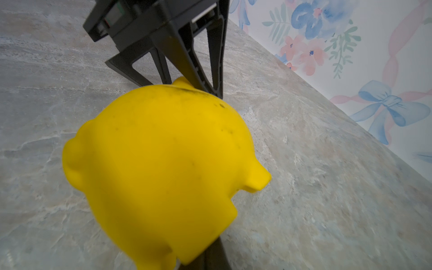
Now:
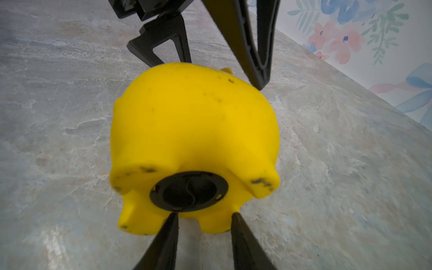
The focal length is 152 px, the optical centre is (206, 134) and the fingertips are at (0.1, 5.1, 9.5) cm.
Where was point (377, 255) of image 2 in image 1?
[333, 261]
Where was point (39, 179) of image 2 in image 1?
out of view
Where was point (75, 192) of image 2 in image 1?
[14, 232]
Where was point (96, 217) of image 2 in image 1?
[41, 261]
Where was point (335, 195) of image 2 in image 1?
[299, 205]
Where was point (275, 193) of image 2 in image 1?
[246, 209]
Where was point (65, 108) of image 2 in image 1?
[5, 124]
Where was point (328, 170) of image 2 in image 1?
[294, 181]
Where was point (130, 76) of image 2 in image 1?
[93, 84]
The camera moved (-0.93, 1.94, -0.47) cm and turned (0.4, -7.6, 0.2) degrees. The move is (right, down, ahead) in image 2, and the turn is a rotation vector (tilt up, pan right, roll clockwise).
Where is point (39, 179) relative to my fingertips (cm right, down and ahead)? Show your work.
Same point in image 1: out of view, so can't triangulate
Depth ≈ 12.1 cm
Right of the camera ≈ -13.4 cm
Down from the camera ≈ 3.4 cm
Offset = (right, down, depth) - fingertips = (-13.4, 3.4, 12.1) - (0.1, 5.1, 9.5) = (-13.5, -1.7, 2.6) cm
Between the fingers? no
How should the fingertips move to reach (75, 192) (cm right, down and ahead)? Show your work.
Same point in image 1: (14, 232)
Lens distortion: small
With the camera's turn undone = (14, 232) rotated by (-0.4, 7.6, -0.2) degrees = (59, 220)
Disparity in y = 220 - 192 = 28 px
Pixels from centre = 220 - 134 = 86 px
Depth = (focal length * move down - pixels from centre * move ahead) / disparity = (152 * 1.94 - 86 * (-0.47)) / 28 = (294.88 - (-40.42)) / 28 = 335.3 / 28 = 12.0 cm
Right of the camera ≈ -10.4 cm
Down from the camera ≈ 4.2 cm
Offset = (right, down, depth) - fingertips = (-10.4, 4.2, 12.0) - (0.1, 5.1, 9.5) = (-10.5, -0.9, 2.5) cm
Between the fingers? no
